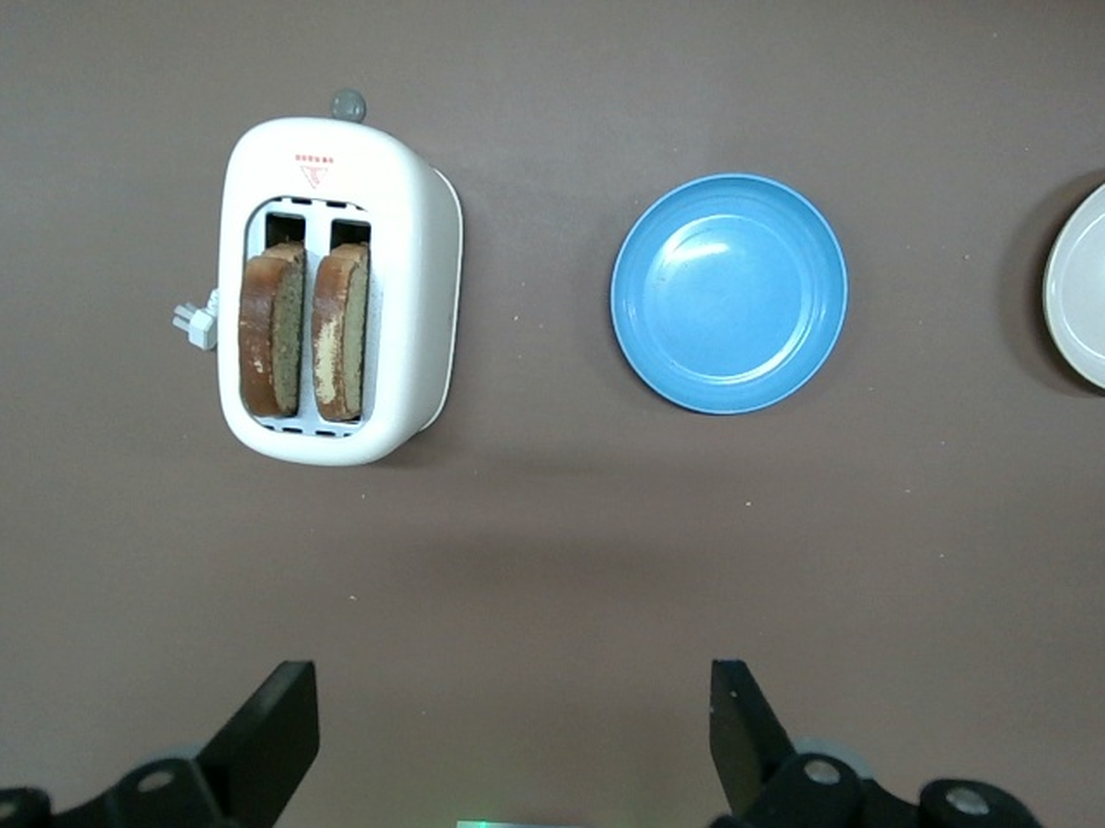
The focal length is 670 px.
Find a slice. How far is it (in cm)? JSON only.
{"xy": [270, 311], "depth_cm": 37.8}
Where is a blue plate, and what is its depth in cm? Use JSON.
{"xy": [731, 275], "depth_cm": 56.8}
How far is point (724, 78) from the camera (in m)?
0.55
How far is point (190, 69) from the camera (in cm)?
54.8
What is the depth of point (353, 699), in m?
0.65
